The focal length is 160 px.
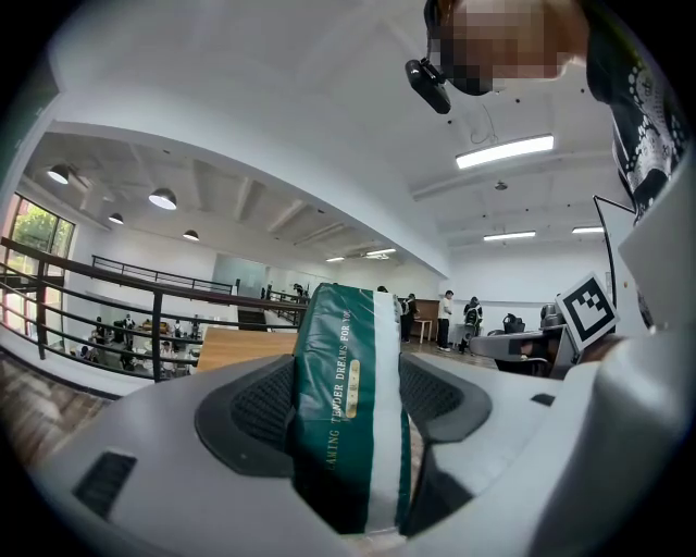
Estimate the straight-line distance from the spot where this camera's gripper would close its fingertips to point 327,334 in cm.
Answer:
2.9

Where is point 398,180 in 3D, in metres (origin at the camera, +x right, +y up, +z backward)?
(1.034, 1.941, -2.962)

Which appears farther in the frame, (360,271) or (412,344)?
(360,271)

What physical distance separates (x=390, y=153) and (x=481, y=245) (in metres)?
4.129

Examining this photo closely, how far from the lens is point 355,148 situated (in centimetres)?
215.5

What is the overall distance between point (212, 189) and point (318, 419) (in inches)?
241.91

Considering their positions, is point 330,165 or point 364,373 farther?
point 330,165

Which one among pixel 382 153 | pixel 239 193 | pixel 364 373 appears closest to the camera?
pixel 364 373

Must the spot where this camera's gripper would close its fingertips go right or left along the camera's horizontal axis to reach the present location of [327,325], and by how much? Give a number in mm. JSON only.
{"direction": "left", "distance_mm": 20}

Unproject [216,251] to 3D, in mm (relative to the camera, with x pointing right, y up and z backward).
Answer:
(-4816, 887, -5092)

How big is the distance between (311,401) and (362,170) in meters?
2.802

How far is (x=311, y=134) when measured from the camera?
1662mm

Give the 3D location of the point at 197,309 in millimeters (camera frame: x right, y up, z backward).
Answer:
(-5057, -1139, -4330)

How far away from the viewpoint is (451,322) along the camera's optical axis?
4668 millimetres

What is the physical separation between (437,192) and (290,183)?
303.0cm

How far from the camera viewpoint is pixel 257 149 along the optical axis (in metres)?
1.249

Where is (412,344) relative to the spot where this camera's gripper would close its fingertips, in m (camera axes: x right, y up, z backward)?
(1.962, -2.020, -4.436)

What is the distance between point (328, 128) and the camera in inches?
72.31

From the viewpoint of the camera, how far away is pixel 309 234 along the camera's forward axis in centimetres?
634.1

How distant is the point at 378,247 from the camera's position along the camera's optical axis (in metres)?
6.158

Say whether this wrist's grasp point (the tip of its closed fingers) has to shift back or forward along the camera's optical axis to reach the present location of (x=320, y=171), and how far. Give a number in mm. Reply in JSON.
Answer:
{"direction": "forward", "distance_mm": 1638}

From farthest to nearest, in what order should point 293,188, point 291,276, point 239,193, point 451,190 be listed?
point 291,276 > point 239,193 > point 451,190 > point 293,188

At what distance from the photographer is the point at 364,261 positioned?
22.904 ft

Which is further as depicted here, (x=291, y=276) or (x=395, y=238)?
(x=291, y=276)

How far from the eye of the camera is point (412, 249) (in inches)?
125.17

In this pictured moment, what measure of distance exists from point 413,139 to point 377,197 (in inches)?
47.04

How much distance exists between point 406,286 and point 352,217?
4.549 m
